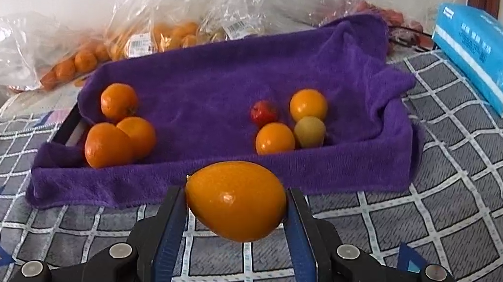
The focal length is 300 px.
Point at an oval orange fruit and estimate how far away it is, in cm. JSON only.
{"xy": [273, 139], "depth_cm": 22.7}
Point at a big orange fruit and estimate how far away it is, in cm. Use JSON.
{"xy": [238, 198], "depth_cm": 10.0}
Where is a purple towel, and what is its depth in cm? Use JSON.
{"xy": [197, 95], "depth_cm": 34.0}
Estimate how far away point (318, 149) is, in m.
0.202
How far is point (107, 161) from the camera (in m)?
0.221
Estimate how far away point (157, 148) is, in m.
0.281
